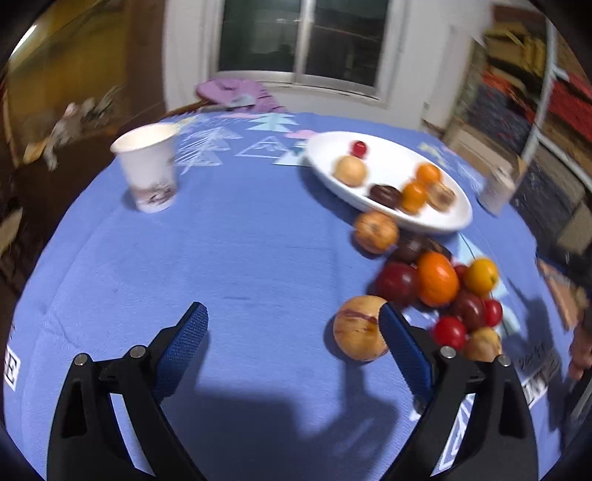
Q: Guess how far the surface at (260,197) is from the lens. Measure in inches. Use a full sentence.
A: The distance between the lens and the surface at (260,197) is 10.0 inches.
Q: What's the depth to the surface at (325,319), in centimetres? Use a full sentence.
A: The surface at (325,319) sits 16.0 centimetres from the camera.
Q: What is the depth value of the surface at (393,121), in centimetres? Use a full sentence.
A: The depth of the surface at (393,121) is 125.7 centimetres.
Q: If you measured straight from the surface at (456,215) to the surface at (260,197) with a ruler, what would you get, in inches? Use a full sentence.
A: Taking depth into account, the surface at (456,215) and the surface at (260,197) are 10.4 inches apart.
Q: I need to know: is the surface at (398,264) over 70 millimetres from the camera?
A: Yep
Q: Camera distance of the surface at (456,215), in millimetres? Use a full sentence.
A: The distance from the camera to the surface at (456,215) is 255 millimetres.
